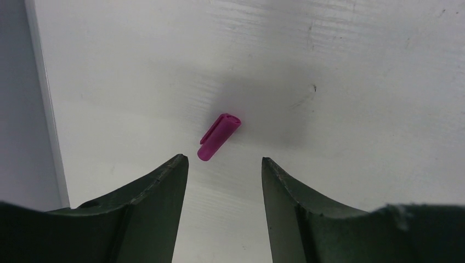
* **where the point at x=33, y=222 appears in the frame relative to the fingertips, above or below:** Below.
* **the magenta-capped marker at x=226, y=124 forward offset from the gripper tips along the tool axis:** 2.8 cm.
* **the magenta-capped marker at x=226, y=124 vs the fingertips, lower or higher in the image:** Higher.
